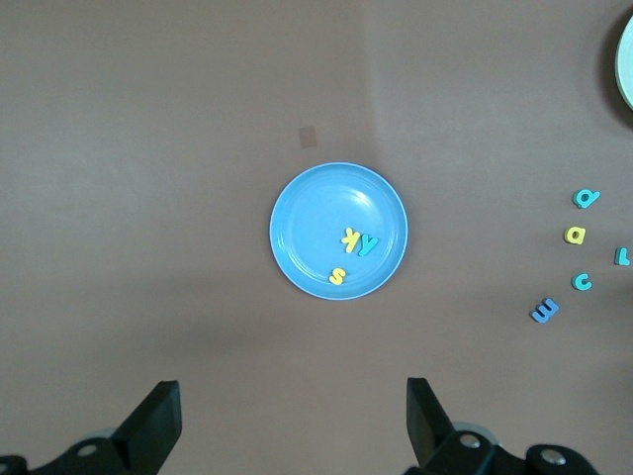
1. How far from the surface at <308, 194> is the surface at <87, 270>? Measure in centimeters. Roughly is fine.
The distance is about 36 cm.
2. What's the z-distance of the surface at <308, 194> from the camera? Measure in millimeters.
Roughly 559 mm.
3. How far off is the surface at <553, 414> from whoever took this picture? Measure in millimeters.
I'd say 596 mm.
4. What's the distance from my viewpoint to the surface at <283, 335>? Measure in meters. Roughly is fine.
About 0.59 m.
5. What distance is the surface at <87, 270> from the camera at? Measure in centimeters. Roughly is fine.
The depth is 59 cm.
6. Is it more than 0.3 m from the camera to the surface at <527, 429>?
yep
